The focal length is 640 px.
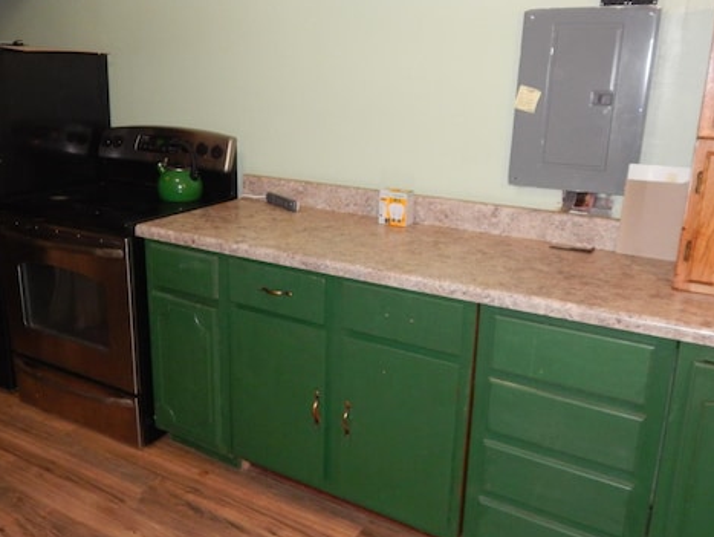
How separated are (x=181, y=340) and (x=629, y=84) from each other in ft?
5.64

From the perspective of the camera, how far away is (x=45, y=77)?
2739 millimetres

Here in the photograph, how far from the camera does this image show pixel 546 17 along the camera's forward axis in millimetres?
2039

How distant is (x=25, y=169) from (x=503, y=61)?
2.05 metres

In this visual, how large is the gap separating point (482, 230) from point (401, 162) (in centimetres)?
41

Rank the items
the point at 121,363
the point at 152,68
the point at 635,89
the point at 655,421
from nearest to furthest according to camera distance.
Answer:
the point at 655,421, the point at 635,89, the point at 121,363, the point at 152,68

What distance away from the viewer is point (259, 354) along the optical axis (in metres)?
2.15

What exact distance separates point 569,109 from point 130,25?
6.72 ft

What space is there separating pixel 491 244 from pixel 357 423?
0.73 m

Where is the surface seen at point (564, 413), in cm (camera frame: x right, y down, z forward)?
(53, 37, 169)

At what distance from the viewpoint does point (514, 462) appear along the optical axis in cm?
180

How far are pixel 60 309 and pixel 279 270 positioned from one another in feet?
3.72

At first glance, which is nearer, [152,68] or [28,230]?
[28,230]

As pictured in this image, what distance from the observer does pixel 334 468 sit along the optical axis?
2.11 metres

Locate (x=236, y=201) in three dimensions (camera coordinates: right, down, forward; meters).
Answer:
(-0.53, -0.29, 2.73)

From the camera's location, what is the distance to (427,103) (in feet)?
7.62

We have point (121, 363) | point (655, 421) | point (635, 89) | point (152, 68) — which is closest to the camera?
point (655, 421)

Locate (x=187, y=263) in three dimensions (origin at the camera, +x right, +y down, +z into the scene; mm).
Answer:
(-595, -17, 2195)

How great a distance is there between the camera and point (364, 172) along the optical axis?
8.23 ft

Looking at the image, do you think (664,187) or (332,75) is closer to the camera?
(664,187)

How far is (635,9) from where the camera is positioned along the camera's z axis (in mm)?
1913

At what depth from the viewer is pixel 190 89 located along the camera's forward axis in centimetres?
284

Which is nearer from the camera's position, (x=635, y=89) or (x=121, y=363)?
(x=635, y=89)
